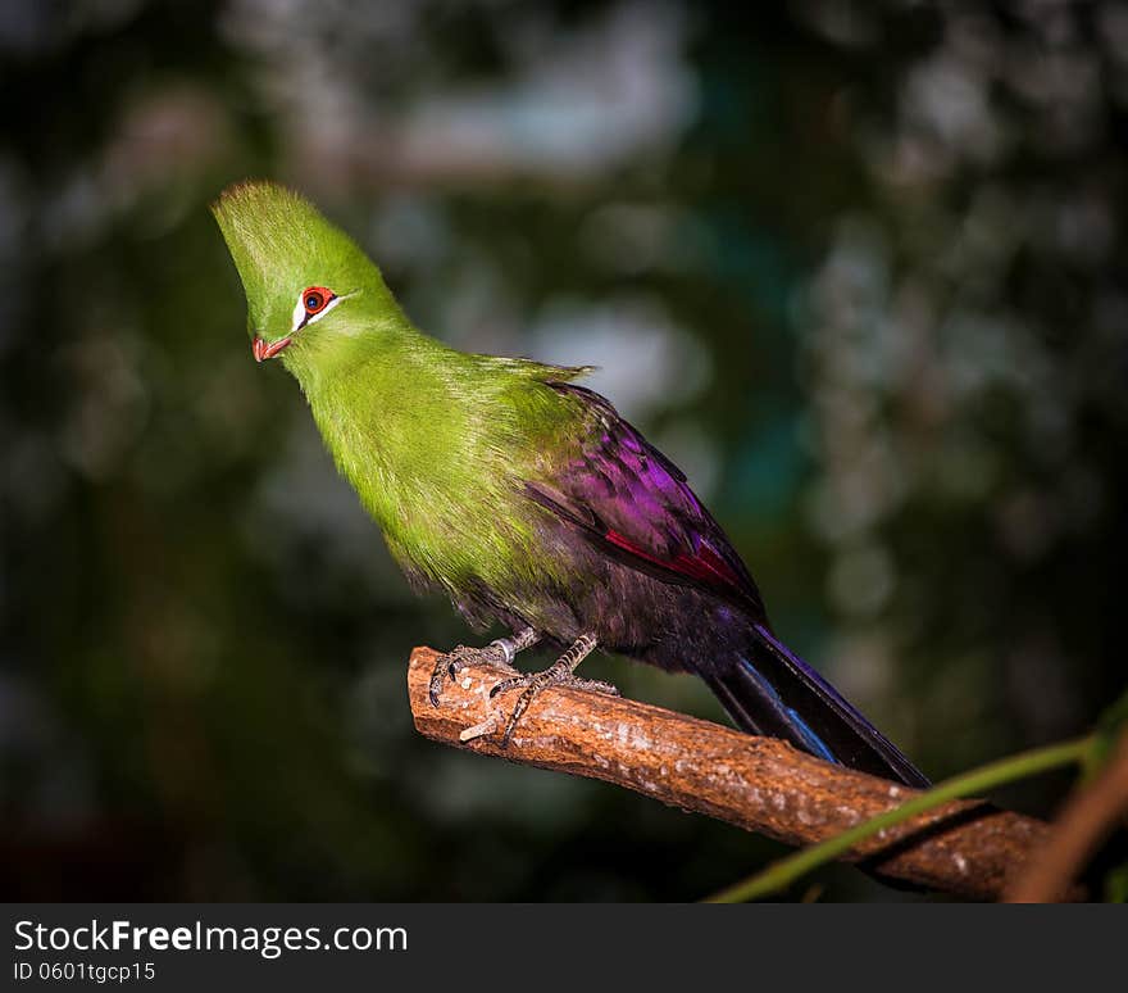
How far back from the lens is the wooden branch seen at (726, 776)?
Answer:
Around 29.3 inches
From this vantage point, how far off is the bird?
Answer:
Around 31.8 inches
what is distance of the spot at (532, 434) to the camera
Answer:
Around 32.0 inches
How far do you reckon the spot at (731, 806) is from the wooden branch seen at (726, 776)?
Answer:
Around 0.5 inches
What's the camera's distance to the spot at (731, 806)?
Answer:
Around 29.3 inches
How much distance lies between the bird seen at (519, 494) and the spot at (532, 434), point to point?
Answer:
Around 1.1 inches
